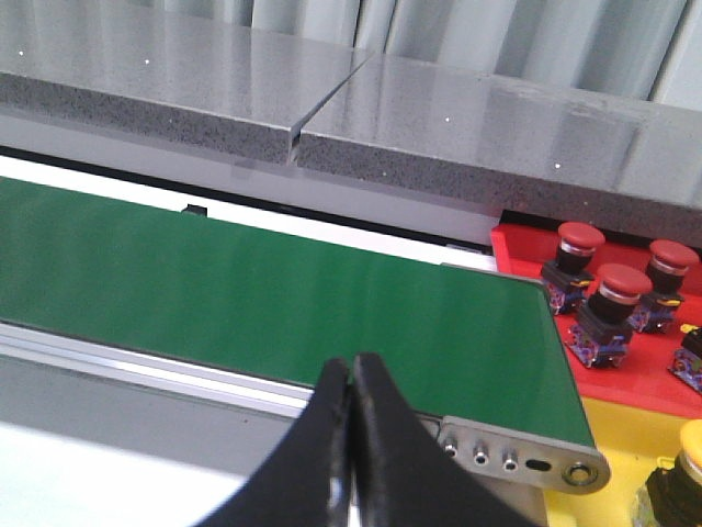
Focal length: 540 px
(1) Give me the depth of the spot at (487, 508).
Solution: The spot at (487, 508) sits about 6.3 cm away.
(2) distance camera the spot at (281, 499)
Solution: Depth: 6.6 cm.
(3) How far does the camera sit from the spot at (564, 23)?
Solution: Its depth is about 105.8 cm.
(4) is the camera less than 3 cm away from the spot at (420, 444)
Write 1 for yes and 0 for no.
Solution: 0
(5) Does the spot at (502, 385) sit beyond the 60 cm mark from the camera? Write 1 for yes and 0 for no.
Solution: 0
